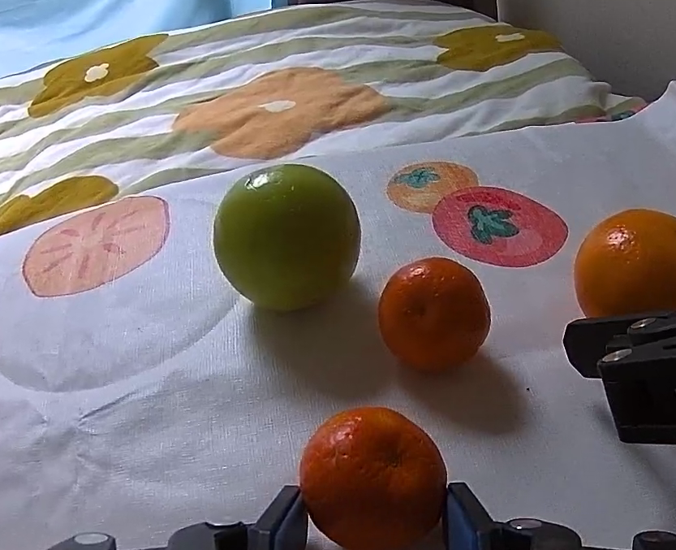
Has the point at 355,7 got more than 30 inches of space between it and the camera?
Yes.
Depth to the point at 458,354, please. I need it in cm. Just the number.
19.0
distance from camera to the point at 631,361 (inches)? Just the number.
4.4
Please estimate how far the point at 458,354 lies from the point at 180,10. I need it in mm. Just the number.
1479
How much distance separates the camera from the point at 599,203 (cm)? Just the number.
27.3
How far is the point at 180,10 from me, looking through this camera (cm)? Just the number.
141.1
